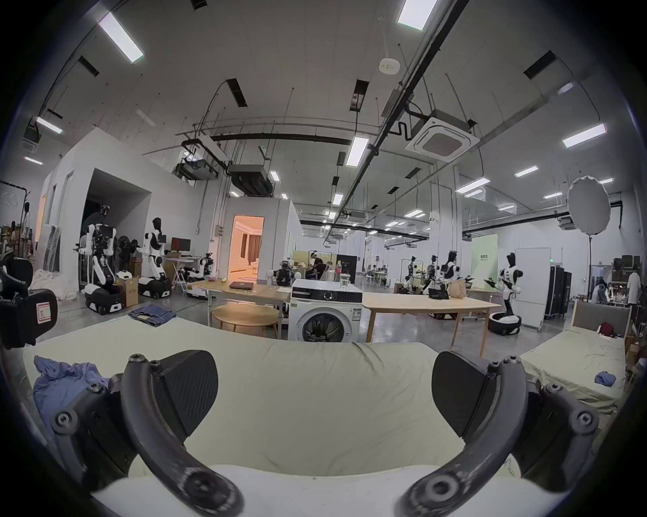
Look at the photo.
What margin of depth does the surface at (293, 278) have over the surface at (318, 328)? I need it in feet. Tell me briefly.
Depth-wise, the surface at (293, 278) exceeds the surface at (318, 328) by 4.5 feet.
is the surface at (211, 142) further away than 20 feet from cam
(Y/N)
N
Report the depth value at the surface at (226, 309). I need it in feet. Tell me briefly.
Along the camera's viewing axis, the surface at (226, 309) is 6.3 feet out.
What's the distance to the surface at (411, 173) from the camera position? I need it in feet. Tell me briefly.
The camera sees the surface at (411, 173) at a depth of 23.9 feet.
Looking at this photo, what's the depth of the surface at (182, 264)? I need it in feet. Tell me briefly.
Along the camera's viewing axis, the surface at (182, 264) is 13.4 feet out.
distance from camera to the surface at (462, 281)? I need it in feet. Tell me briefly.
The depth of the surface at (462, 281) is 7.1 feet.
